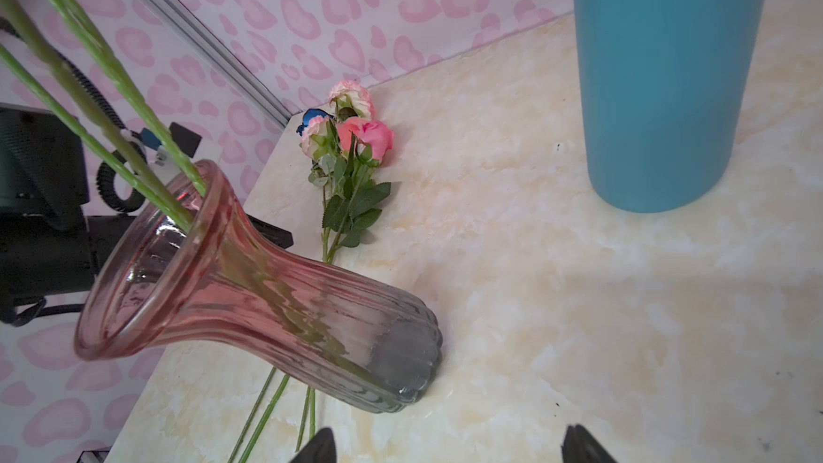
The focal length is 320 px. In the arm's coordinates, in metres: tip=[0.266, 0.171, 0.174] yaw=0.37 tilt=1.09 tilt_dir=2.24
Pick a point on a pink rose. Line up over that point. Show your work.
Pink rose: at (373, 133)
Going straight down, the gripper lands at: (560, 456)
Offset right in the image: about -0.167 m
Offset up in the image: about 0.357 m
Image right, in the arm's axes = (cos(yaw), sin(yaw)) = (cos(0.37), sin(0.37)) = (0.932, 0.362)
Image up, in the arm's axes = (-sin(yaw), cos(yaw)) = (-0.362, 0.932)
Move = offset right * image right + offset up * image up = -0.167 * (0.932, 0.362) + 0.357 * (-0.362, 0.932) = (-0.285, 0.272) m
New position = tip + move = (0.266, 0.171) + (-0.285, 0.272) = (-0.019, 0.443) m
Distance to move = sqrt((-0.285)^2 + 0.272^2) = 0.394 m
Already lined up (within 0.02 m)? 0.394 >= 0.02, so no
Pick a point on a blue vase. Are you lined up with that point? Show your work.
Blue vase: at (665, 37)
Going straight down, the gripper lands at: (560, 456)
Offset right in the image: about 0.108 m
Offset up in the image: about 0.159 m
Image right, in the arm's axes = (cos(yaw), sin(yaw)) = (cos(0.37), sin(0.37)) = (0.932, 0.362)
Image up, in the arm's axes = (-sin(yaw), cos(yaw)) = (-0.362, 0.932)
Move = offset right * image right + offset up * image up = 0.108 * (0.932, 0.362) + 0.159 * (-0.362, 0.932) = (0.043, 0.187) m
New position = tip + move = (0.266, 0.171) + (0.043, 0.187) = (0.309, 0.358) m
Distance to move = sqrt(0.043^2 + 0.187^2) = 0.192 m
Lined up (within 0.02 m)? 0.192 >= 0.02, so no
